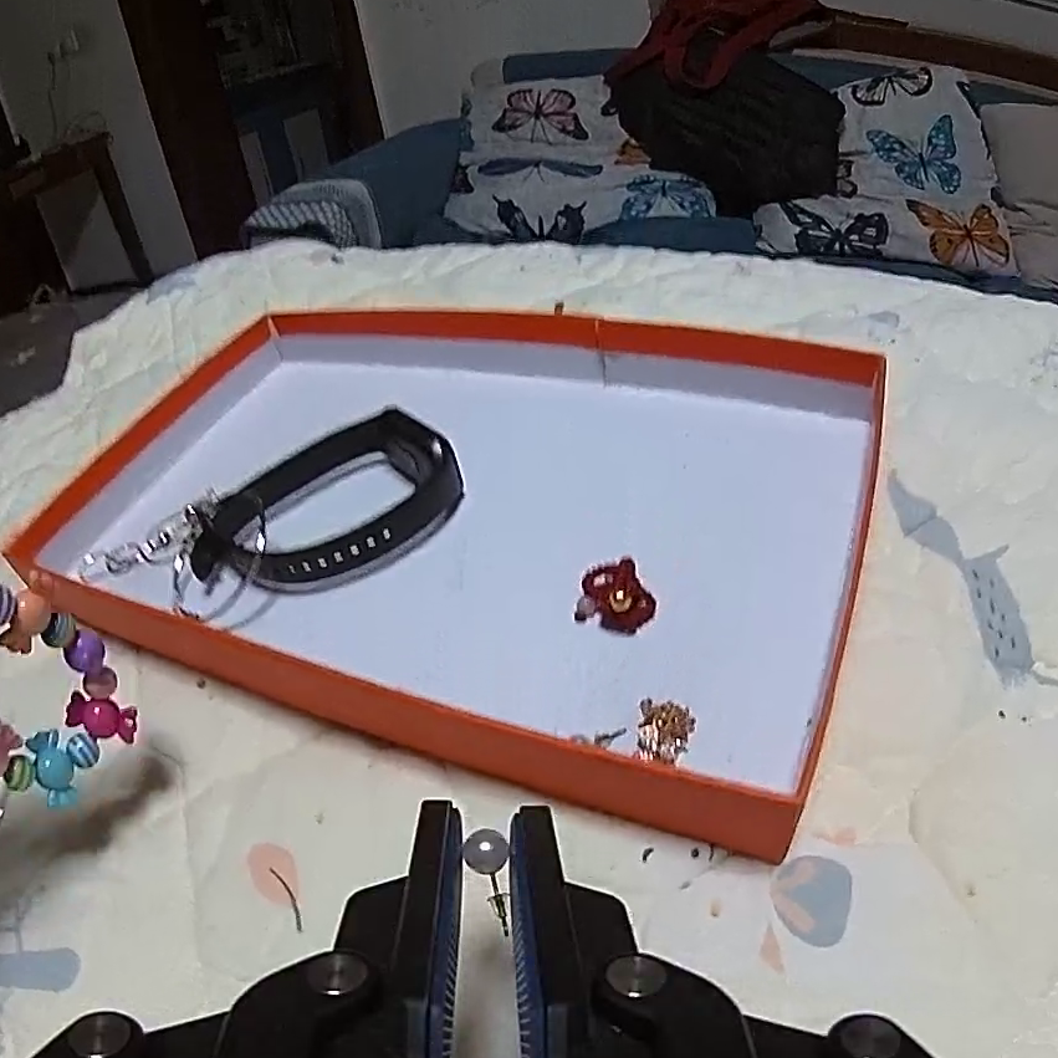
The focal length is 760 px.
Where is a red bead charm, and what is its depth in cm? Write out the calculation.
Pixel: (609, 589)
Edge pixels: (581, 584), (655, 603)
Size in the image = √((655 − 581)² + (603 − 584)²) = 76 px
Actual size ≈ 2.2 cm
Depth = focal length × actual size / size in the image = 760 × 2.2 / 76 = 22.0 cm
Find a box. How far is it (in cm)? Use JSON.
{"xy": [713, 455], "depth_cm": 26.1}
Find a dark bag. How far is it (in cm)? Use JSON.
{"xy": [699, 96], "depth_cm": 122.7}
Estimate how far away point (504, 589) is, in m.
0.234
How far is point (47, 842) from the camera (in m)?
0.198
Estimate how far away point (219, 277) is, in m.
0.467
